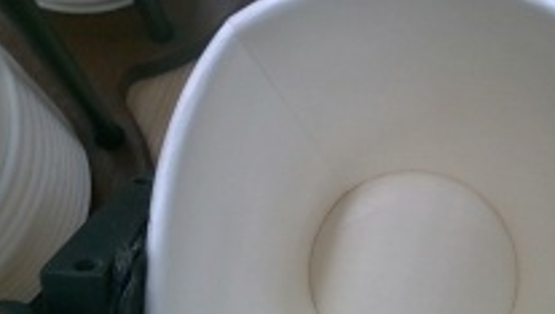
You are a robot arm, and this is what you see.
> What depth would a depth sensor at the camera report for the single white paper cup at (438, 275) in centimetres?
Approximately 12.1 cm.
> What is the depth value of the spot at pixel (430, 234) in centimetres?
Approximately 12.3 cm.
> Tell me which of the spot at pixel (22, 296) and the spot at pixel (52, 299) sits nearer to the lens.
The spot at pixel (52, 299).
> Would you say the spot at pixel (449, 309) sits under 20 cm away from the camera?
Yep.
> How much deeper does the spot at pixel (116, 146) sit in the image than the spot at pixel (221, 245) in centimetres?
Approximately 9.0 cm.
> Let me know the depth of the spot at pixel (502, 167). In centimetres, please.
Approximately 10.0 cm.
